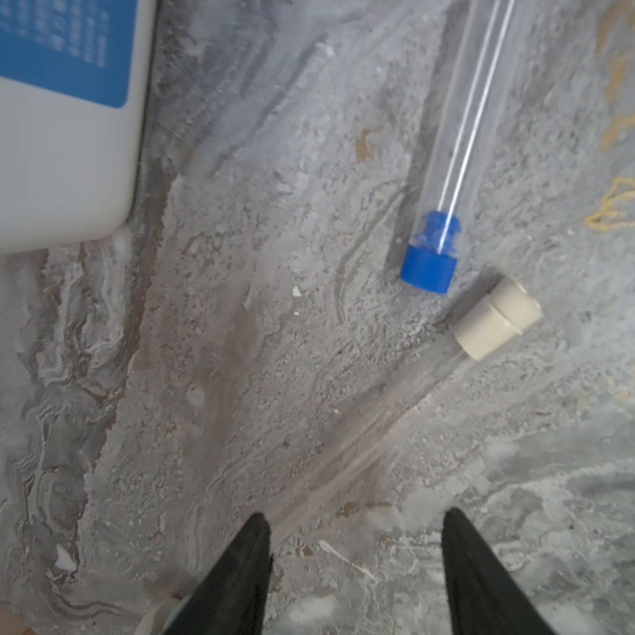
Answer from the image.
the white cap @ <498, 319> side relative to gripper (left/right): right
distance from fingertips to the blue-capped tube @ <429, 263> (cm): 7
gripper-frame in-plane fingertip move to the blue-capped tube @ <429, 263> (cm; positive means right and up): +2, +6
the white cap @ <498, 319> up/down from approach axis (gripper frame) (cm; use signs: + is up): +4
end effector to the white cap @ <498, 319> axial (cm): 3
